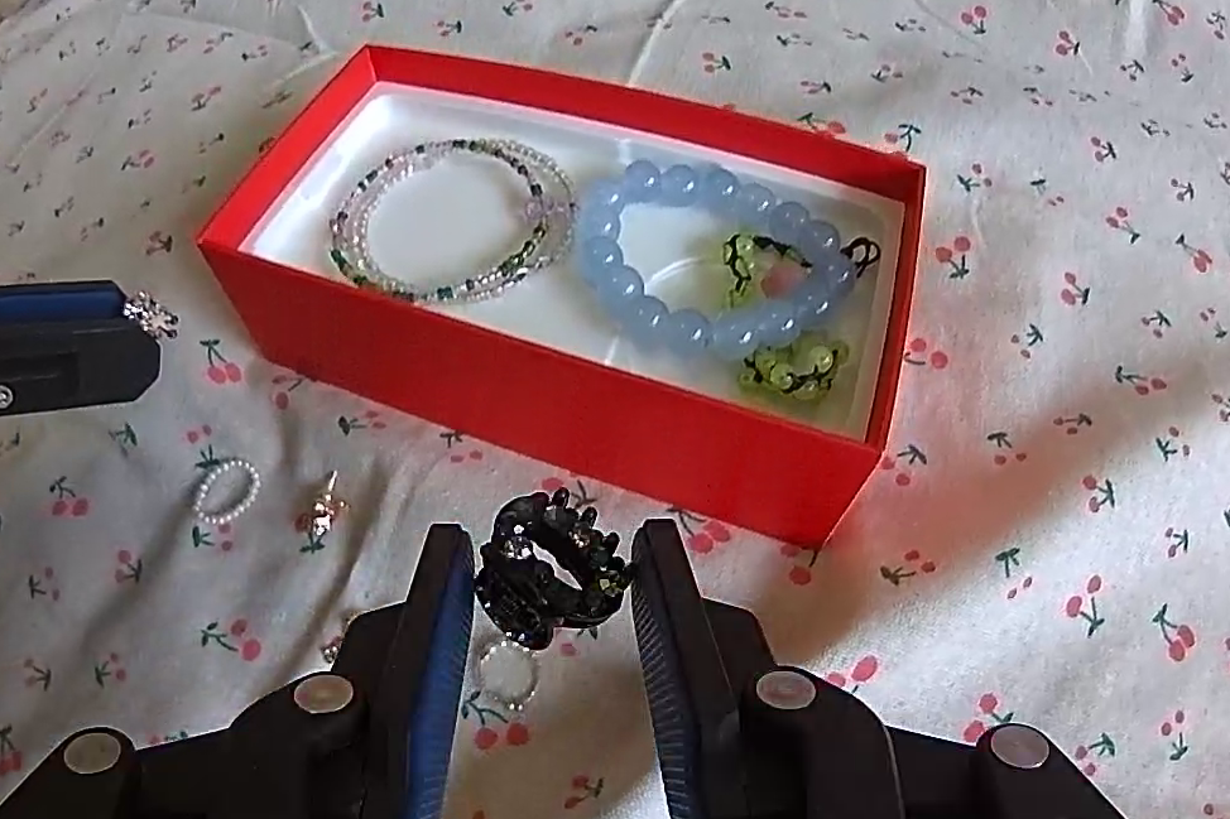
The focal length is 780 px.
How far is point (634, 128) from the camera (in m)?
0.222
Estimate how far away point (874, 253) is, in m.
0.191
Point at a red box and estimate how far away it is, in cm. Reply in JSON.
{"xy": [765, 471], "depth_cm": 16.8}
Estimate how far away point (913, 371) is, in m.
0.217
